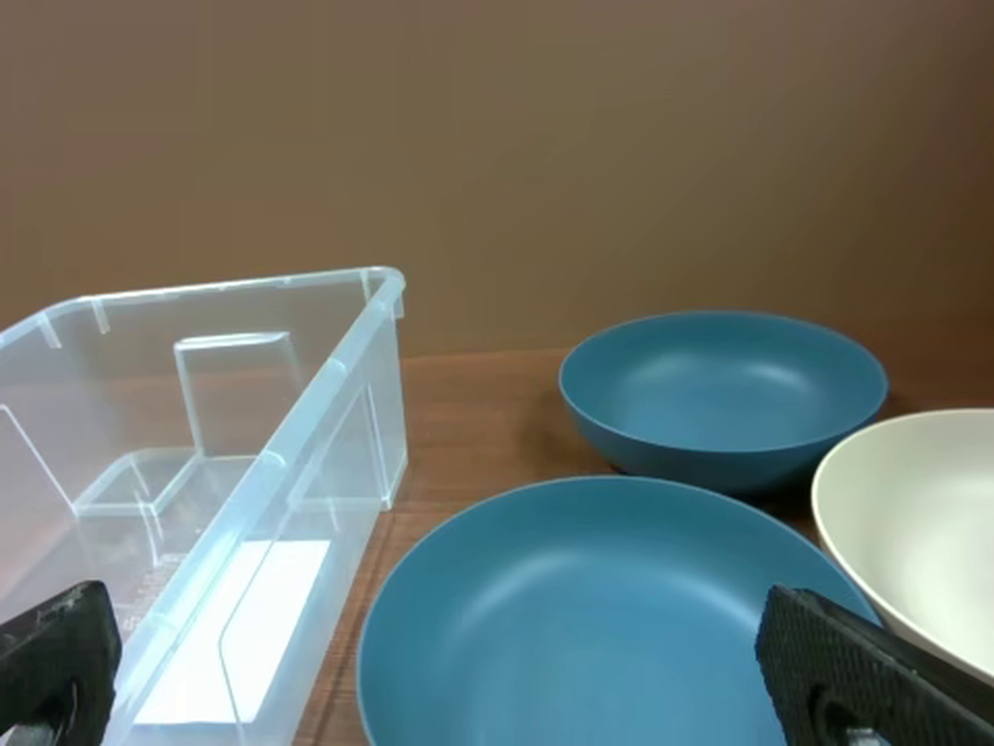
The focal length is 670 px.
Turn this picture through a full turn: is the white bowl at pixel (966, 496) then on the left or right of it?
Right.
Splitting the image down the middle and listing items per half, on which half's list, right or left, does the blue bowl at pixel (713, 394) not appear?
Left.
